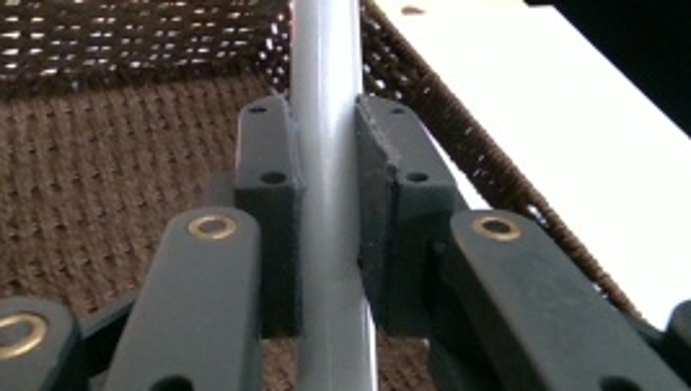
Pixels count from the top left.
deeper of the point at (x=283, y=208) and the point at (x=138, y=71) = point at (x=138, y=71)
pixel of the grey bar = (x=329, y=146)
